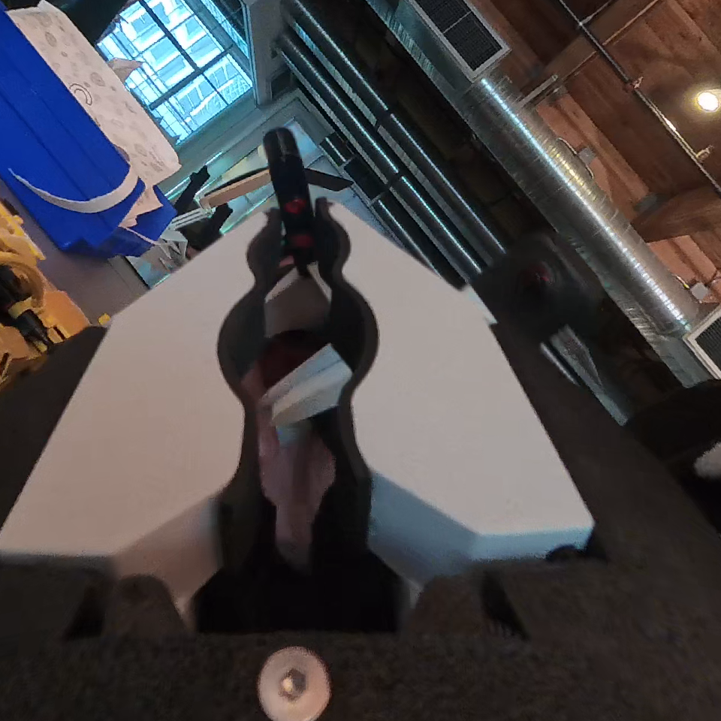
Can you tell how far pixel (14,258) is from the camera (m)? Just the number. 0.197
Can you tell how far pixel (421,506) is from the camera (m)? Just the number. 0.072
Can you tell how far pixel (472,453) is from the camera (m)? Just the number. 0.079
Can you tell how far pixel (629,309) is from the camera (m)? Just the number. 4.145
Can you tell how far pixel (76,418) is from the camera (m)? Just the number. 0.078
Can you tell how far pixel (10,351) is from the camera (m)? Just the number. 0.215
